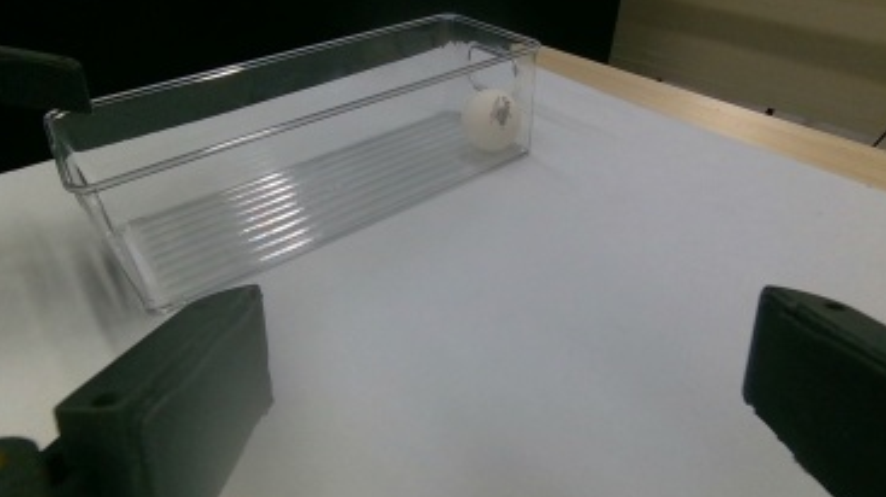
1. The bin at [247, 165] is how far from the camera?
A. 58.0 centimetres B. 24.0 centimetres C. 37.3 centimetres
B.
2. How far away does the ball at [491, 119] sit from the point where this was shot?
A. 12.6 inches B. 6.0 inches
A.
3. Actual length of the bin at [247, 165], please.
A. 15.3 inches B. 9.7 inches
B.
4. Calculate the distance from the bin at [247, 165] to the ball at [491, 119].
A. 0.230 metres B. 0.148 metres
B.
